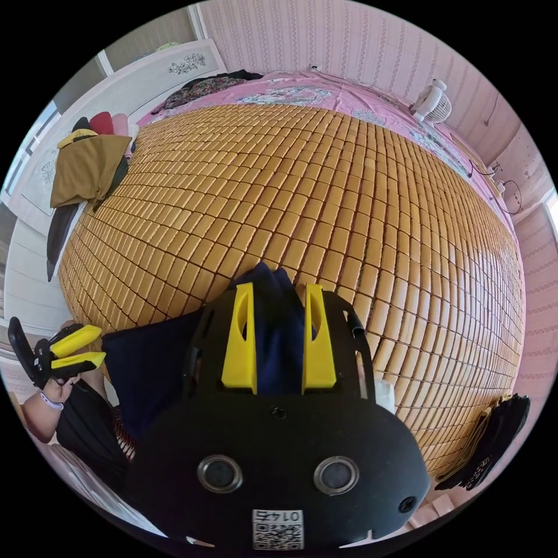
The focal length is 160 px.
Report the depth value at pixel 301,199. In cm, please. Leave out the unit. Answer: 23.1
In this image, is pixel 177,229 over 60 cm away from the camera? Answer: no
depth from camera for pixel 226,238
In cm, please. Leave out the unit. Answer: 21.9
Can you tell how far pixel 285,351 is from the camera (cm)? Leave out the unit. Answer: 17.2
